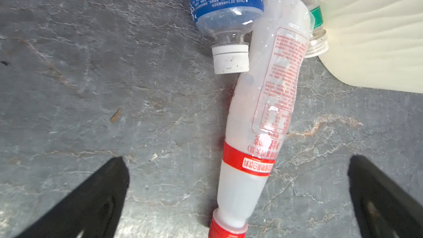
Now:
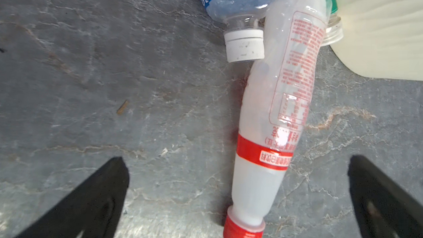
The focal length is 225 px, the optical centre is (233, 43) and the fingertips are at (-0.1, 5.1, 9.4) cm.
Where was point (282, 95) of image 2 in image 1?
[264, 106]
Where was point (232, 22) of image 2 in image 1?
[220, 37]
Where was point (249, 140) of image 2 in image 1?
[234, 148]
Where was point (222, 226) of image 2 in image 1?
[208, 227]
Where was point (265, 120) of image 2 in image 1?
[248, 129]
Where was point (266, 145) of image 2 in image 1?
[248, 152]
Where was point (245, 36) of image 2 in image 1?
[231, 51]
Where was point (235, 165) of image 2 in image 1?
[220, 171]
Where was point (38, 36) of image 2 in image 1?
[39, 50]
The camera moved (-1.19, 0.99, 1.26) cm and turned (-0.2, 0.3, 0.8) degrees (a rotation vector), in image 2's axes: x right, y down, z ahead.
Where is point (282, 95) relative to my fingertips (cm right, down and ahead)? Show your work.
In image 1: (264, 106)
Lens distortion: small
Corrected for the turn = (264, 106) rotated by (0.2, -0.3, -0.8) degrees = (264, 105)
Parallax in x = 264 − 282 = -18 px
Pixels from centre = 264 − 233 = 31 px
Depth = (focal length × move right − pixels from centre × move ahead) / parallax = (225 × (-1.19) − 31 × 1.26) / (-18) = (-267.75 − 39.06) / (-18) = -306.81 / (-18) = 17.0 cm
Right of the camera ≈ 3.7 cm
Down from the camera ≈ 3.7 cm
From the fingertips = (right, down, depth) − fingertips = (3.7, 3.7, 17.0) − (-0.1, 5.1, 9.4) = (3.8, -1.4, 7.6) cm
Between the fingers? no
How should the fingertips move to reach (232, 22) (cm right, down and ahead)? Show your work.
In image 1: (220, 37)
Lens distortion: small
Corrected for the turn = (220, 37) rotated by (0.2, -0.3, -0.8) degrees = (219, 36)
Parallax in y = 36 − 22 = 14 px
Pixels from centre = 36 − 43 = -7 px
Depth = (focal length × move down − pixels from centre × move ahead) / parallax = (225 × 0.99 − (-7) × 1.26) / 14 = (222.75 − (-8.82)) / 14 = 231.57 / 14 = 16.5 cm
Right of the camera = (x − centre x) × depth / focal length = (232 − 233) × 16.5 / 225 = -0.1 cm
Down from the camera = (y − centre y) × depth / focal length = (22 − 43) × 16.5 / 225 = -1.5 cm
From the fingertips = (right, down, depth) − fingertips = (-0.1, -1.5, 16.5) − (-0.1, 5.1, 9.4) = (0.0, -6.6, 7.1) cm
Between the fingers? no
